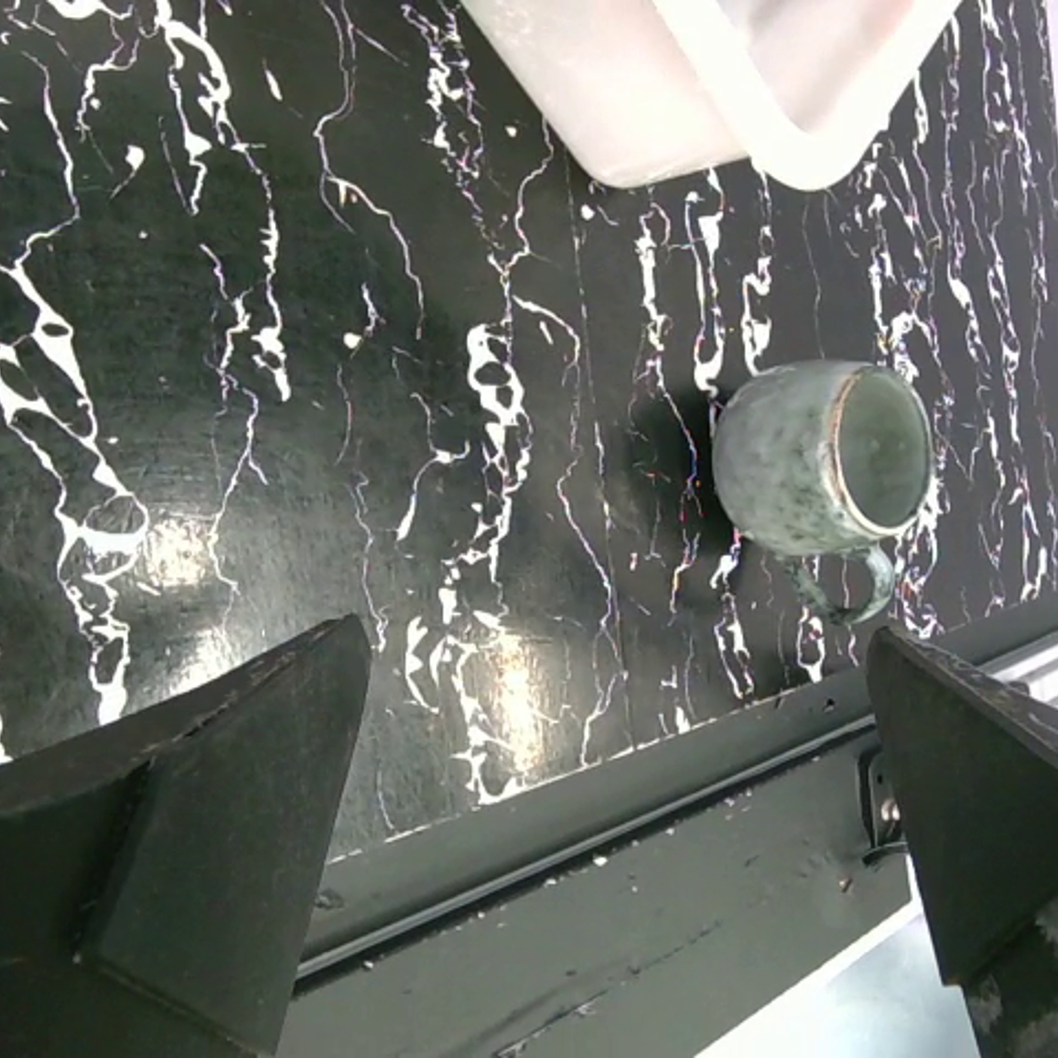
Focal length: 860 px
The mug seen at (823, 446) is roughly 4.1 in across.
